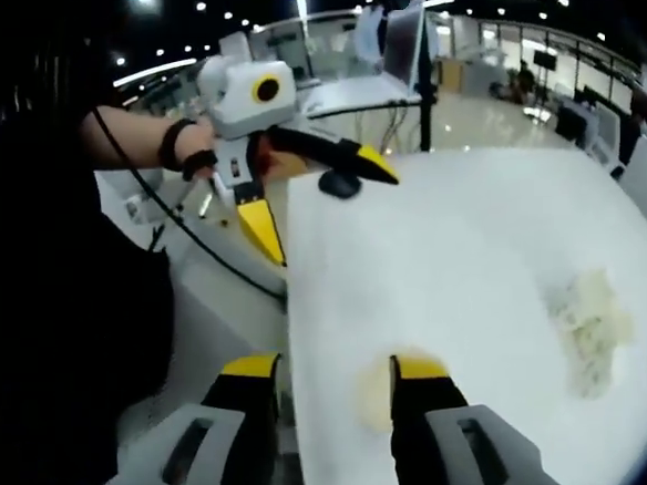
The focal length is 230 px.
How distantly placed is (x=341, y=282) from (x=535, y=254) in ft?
1.073

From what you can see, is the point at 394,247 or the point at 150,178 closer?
the point at 394,247

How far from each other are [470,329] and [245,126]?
0.324m

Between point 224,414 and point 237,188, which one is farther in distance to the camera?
point 237,188

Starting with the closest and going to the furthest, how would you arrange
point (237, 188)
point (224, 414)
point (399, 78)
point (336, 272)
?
point (224, 414) < point (237, 188) < point (336, 272) < point (399, 78)

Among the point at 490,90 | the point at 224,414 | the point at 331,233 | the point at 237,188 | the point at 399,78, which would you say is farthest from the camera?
the point at 490,90

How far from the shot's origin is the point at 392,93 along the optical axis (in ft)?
1.449

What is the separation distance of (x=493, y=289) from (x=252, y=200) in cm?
31.2

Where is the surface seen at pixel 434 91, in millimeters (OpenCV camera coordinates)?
(302, -426, 501)

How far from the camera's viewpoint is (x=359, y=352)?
24.8 centimetres

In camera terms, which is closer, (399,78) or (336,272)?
(336,272)

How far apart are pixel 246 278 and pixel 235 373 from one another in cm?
22.5

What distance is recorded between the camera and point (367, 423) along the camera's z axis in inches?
7.41

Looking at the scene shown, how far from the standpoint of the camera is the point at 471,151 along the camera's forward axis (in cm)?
50.4

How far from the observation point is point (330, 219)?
1.358 ft

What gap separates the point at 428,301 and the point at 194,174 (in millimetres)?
303

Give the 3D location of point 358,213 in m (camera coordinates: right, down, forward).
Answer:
(0.061, -0.052, 0.411)

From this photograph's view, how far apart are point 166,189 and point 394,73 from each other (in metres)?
1.625

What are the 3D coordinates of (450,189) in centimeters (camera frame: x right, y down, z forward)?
(24.9, -10.7, 41.0)

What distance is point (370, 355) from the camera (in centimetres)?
24.2

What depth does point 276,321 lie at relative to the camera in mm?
307

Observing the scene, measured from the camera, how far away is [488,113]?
2.707 meters

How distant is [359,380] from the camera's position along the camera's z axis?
0.737ft
